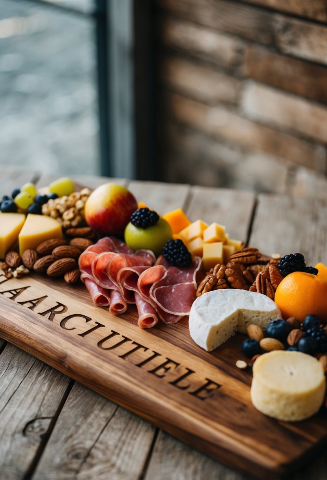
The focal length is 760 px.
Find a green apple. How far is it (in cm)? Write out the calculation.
Position in the image: (148, 236)
Opposite edges: (124, 239), (172, 233)
Size in pixels = sqrt((172 - 124)^2 + (239 - 233)^2) = 48 px
Physical size ≈ 5.4 cm
Distance from the camera = focal length * physical size / size in pixels = 760 * 5.4 / 48 = 85.5 cm
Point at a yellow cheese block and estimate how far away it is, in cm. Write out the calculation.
Position in the image: (288, 385)
Opposite edges: (253, 379), (324, 392)
Size in pixels = sqrt((324 - 253)^2 + (392 - 379)^2) = 72 px
Physical size ≈ 6.2 cm
Distance from the camera = focal length * physical size / size in pixels = 760 * 6.2 / 72 = 65.4 cm
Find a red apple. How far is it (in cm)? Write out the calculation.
Position in the image: (109, 209)
Opposite edges: (94, 229), (125, 188)
Size in pixels = sqrt((125 - 94)^2 + (229 - 188)^2) = 51 px
Physical size ≈ 6.0 cm
Distance from the camera = focal length * physical size / size in pixels = 760 * 6.0 / 51 = 89.4 cm
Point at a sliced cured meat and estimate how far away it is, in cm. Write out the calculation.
Position in the image: (169, 288)
Opposite edges: (165, 322), (172, 266)
Size in pixels = sqrt((172 - 165)^2 + (322 - 266)^2) = 56 px
Physical size ≈ 5.9 cm
Distance from the camera = focal length * physical size / size in pixels = 760 * 5.9 / 56 = 80.1 cm
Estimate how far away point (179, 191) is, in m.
1.086
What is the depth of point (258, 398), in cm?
66.3
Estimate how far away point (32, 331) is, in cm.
75.2
